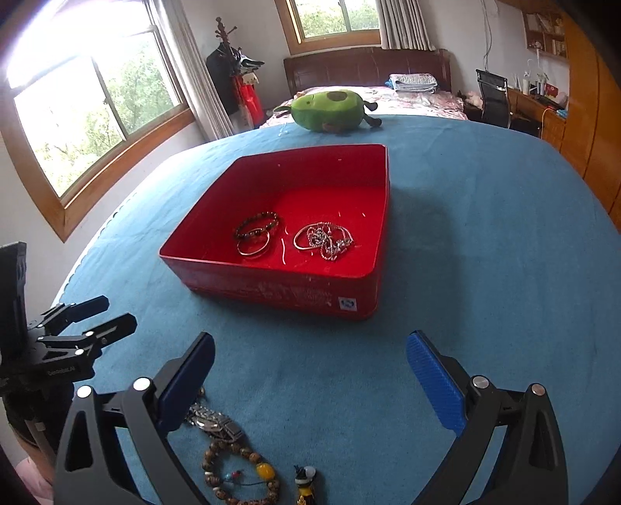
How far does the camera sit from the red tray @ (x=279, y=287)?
0.206 m

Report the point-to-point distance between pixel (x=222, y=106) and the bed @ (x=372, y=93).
1.387 m

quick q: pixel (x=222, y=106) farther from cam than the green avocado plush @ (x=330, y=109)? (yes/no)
yes

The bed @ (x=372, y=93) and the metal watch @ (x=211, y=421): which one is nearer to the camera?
the metal watch

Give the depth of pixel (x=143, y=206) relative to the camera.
0.544 m

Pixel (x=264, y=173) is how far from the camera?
0.383 m

